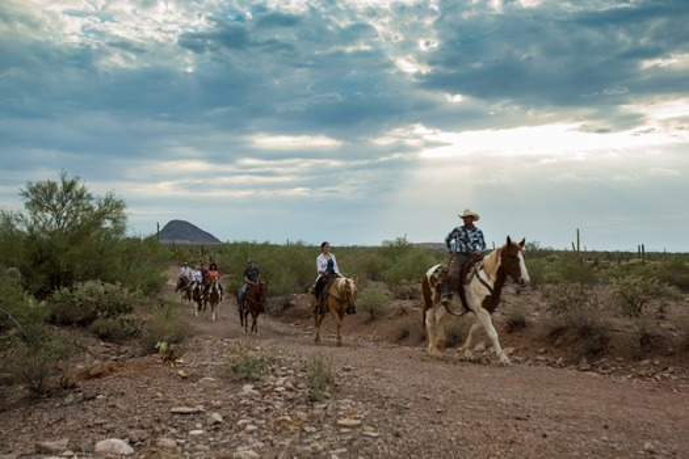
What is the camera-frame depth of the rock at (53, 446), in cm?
701.2
